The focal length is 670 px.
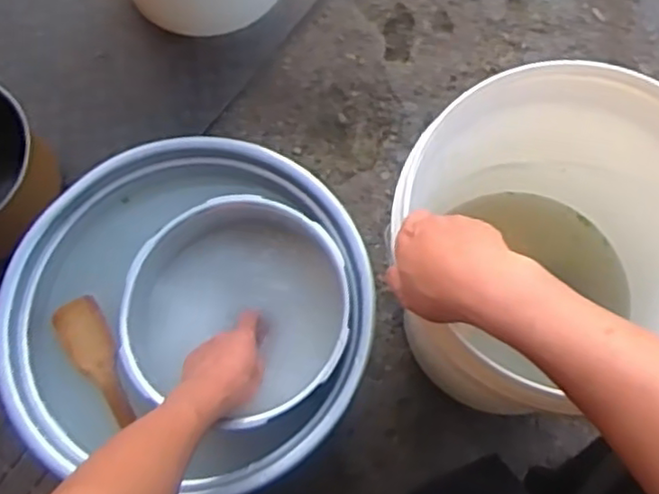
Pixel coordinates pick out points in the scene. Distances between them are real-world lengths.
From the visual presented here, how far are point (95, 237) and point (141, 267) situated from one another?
0.286 ft

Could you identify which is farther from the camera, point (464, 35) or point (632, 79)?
point (464, 35)

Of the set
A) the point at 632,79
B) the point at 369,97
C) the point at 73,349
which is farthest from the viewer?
the point at 369,97

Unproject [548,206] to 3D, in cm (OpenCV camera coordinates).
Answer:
(27.6, -5.1, 83.3)

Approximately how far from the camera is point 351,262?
766 millimetres

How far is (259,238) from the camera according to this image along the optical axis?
0.839 metres

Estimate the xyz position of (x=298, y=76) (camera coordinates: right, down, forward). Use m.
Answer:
(-0.046, -0.263, 1.049)

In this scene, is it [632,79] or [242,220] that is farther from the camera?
[242,220]

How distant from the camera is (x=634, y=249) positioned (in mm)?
746

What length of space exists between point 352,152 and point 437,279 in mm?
565

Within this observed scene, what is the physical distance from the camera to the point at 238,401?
70.6cm

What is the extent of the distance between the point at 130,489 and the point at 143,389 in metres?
0.238

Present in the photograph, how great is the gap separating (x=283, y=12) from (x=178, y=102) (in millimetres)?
215

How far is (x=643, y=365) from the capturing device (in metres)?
0.383

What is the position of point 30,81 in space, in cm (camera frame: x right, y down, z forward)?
(-48.7, -27.0, 114.2)

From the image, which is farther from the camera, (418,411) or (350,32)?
(350,32)

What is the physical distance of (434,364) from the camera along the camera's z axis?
85.8 centimetres

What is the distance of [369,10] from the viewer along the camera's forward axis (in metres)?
1.064

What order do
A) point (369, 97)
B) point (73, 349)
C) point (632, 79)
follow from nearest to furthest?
point (632, 79), point (73, 349), point (369, 97)

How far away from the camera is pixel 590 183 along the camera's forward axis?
0.745 meters

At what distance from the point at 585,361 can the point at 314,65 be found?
30.13 inches

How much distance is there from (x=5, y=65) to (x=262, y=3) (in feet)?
1.461

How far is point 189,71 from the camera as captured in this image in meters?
1.066
